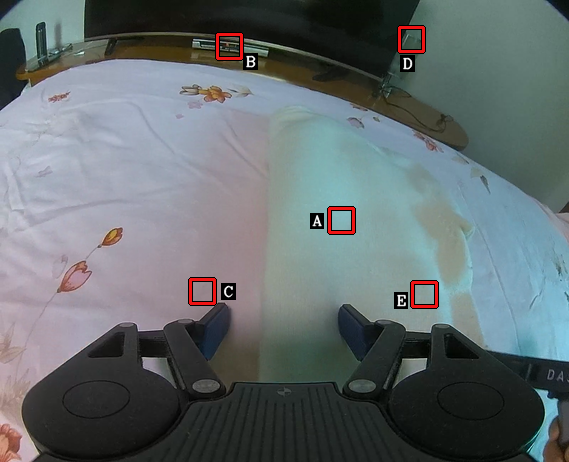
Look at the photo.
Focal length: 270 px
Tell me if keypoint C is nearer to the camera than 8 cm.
Nope
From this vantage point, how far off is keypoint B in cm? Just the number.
71.0
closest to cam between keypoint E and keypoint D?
keypoint E
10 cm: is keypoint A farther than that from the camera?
Yep
